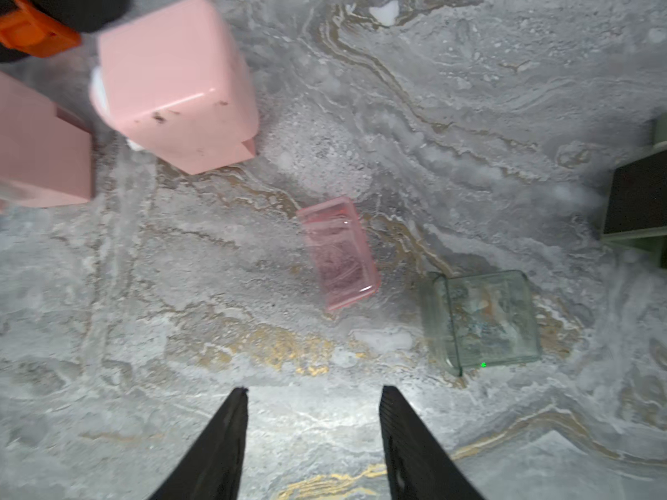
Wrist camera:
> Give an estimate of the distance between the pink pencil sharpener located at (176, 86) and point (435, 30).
Roughly 18.4 cm.
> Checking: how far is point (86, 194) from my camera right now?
It's 20.2 cm away.
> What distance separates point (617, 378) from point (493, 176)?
Estimated: 13.9 cm.
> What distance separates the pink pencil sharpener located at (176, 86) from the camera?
Roughly 12.8 cm from the viewpoint.
